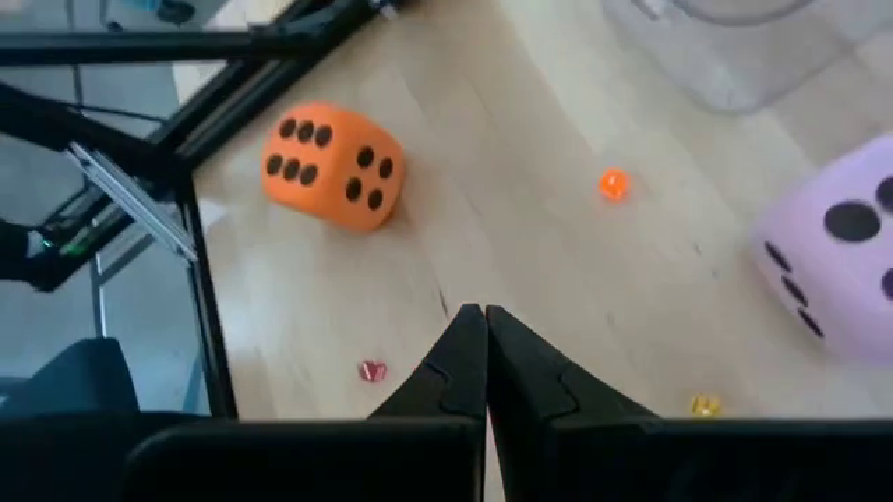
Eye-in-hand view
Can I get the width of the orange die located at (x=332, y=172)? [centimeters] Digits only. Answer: 10.6
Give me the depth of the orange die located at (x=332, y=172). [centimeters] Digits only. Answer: 31.1
